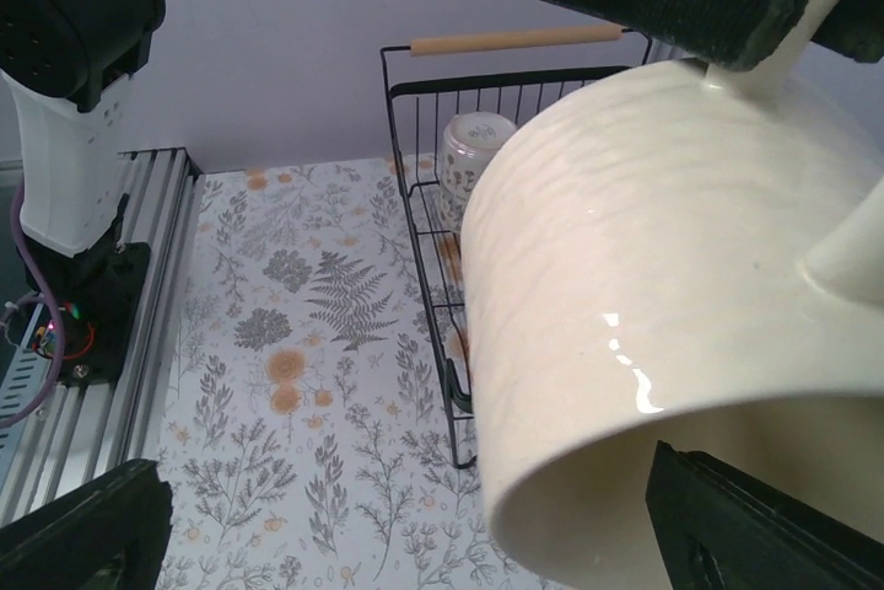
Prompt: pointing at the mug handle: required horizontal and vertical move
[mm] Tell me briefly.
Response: 55 mm right and 48 mm up.

